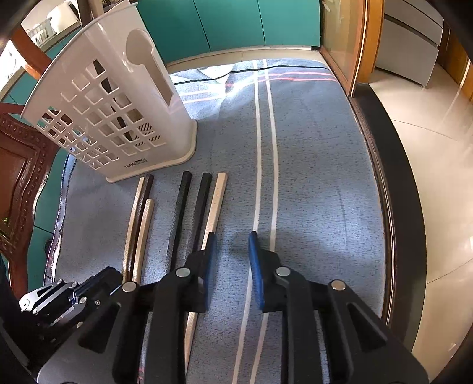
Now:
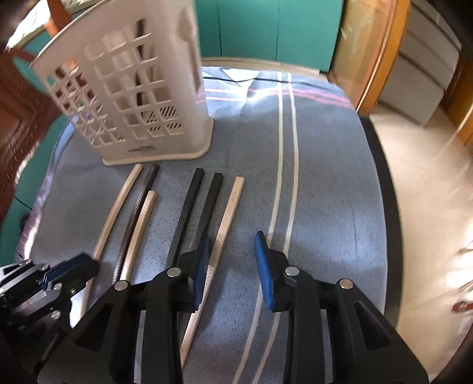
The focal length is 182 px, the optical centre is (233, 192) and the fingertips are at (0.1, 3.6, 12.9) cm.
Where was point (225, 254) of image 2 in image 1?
[216, 247]
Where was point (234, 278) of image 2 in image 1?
[225, 269]
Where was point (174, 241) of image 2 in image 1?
[171, 240]
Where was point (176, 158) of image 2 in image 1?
[167, 165]
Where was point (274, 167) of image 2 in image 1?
[254, 157]
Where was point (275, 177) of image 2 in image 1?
[256, 167]
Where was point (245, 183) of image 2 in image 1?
[228, 177]
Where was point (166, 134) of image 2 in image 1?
[151, 147]
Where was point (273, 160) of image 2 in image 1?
[252, 151]
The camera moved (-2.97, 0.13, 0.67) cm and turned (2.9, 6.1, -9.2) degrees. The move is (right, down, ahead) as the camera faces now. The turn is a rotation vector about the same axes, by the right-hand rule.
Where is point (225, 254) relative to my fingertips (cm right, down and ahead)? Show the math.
Same point in image 1: (216, 247)
Lens distortion: small
With the camera's turn undone = (216, 247) rotated by (-2.9, -6.1, 9.2) degrees = (186, 253)
Parallax in x = 186 − 225 = -39 px
Pixels from centre = 186 − 233 = -47 px
Depth = (focal length × move right − pixels from centre × move ahead) / parallax = (182 × (-2.97) − (-47) × 0.67) / (-39) = (-540.54 − (-31.49)) / (-39) = -509.05 / (-39) = 13.1 cm
Right of the camera = (x − centre x) × depth / focal length = (225 − 233) × 13.1 / 182 = -0.6 cm
Down from the camera = (y − centre y) × depth / focal length = (254 − 192) × 13.1 / 182 = 4.5 cm
Offset = (right, down, depth) − fingertips = (-0.6, 4.5, 13.1) − (0.1, 3.6, 12.9) = (-0.7, 0.9, 0.2) cm
If I closed now, would that point be between the fingertips? yes
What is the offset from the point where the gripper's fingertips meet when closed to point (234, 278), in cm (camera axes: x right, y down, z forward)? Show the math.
Same point in image 1: (225, 269)
Lens distortion: small
With the camera's turn undone = (225, 269) rotated by (-2.9, -6.1, 9.2) degrees = (192, 277)
Parallax in x = 192 − 234 = -42 px
Pixels from centre = 192 − 233 = -41 px
Depth = (focal length × move right − pixels from centre × move ahead) / parallax = (182 × (-2.97) − (-41) × 0.67) / (-42) = (-540.54 − (-27.47)) / (-42) = -513.07 / (-42) = 12.2 cm
Right of the camera ≈ 0.0 cm
Down from the camera ≈ 6.3 cm
Offset = (right, down, depth) − fingertips = (0.0, 6.3, 12.2) − (0.1, 3.6, 12.9) = (-0.1, 2.7, -0.7) cm
If I closed now, would that point be between the fingertips? no
